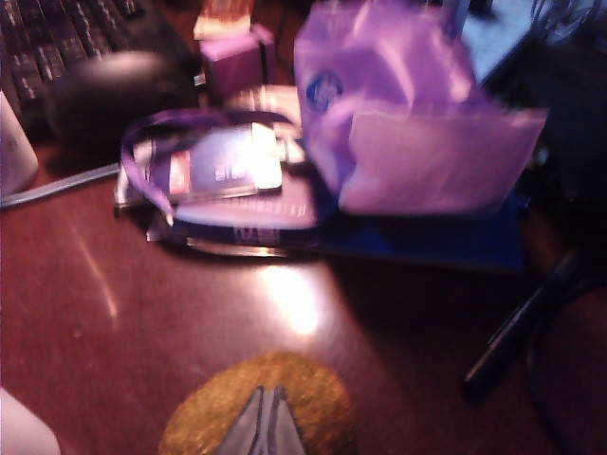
Prompt: How far do the fingertips need to slide left or right to match up with the purple bag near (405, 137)? I need it in centimetres. Round it.
Response: Around 5 cm right.

Prompt: Checking alignment with the keyboard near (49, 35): does the arm go left or right?
Response: Pretty sure it's left.

Prompt: I want to point straight at the keyboard. In my camera view, up or down?
Response: Up, in its own frame.

Prompt: What's the along-axis gap between the gripper tips and the keyboard? I need it in centimetres. Round it.
Response: Looks like 34 cm.

